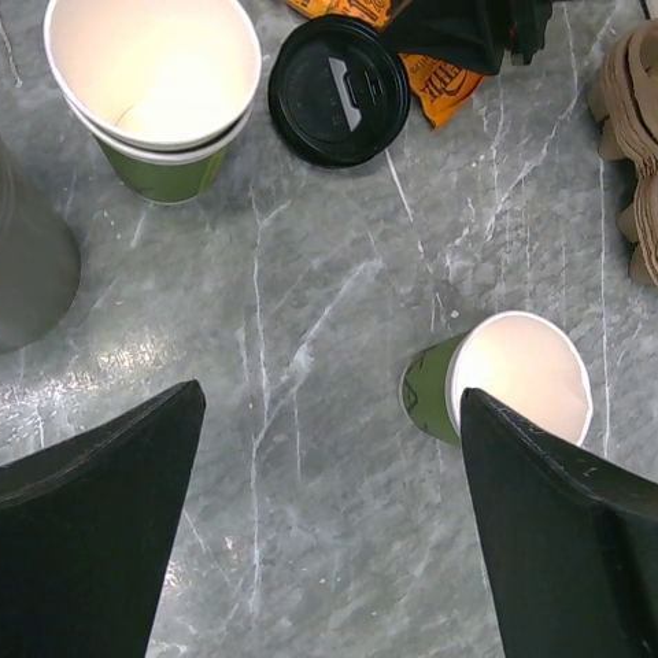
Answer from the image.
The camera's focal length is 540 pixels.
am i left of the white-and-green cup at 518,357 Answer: yes
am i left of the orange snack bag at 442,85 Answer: yes
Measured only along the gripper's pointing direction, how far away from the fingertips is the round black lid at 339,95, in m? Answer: about 0.272 m
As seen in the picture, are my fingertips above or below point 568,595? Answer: above
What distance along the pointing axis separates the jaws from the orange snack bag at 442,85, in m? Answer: about 0.316 m
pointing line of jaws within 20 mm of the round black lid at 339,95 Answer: no
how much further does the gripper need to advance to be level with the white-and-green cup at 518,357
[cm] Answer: about 9.9 cm
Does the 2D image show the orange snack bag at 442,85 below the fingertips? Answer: no
